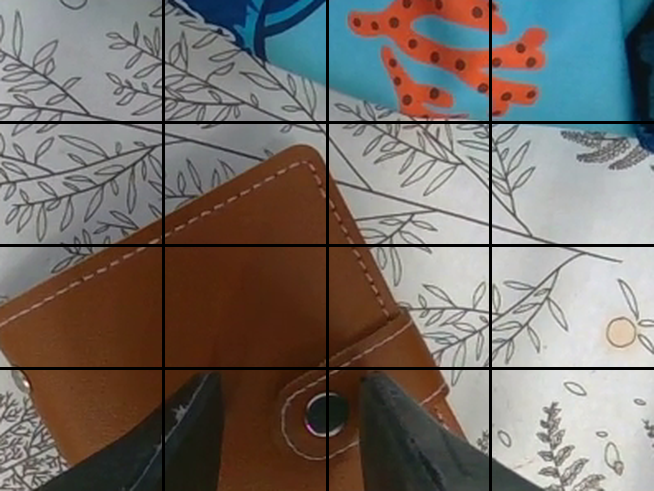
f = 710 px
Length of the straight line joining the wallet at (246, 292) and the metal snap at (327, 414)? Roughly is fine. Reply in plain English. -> 30 millimeters
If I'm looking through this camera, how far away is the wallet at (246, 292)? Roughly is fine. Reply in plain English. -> Maybe 147 millimeters.
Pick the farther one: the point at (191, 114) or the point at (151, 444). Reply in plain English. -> The point at (191, 114), it's more distant.
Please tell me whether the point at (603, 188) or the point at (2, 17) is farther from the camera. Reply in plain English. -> The point at (603, 188) lies farther out.
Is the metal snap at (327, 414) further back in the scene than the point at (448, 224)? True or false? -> false
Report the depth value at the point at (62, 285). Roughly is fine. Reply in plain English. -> Roughly 142 millimeters from the viewpoint.
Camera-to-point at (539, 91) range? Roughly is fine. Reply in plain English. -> Close to 158 millimeters.
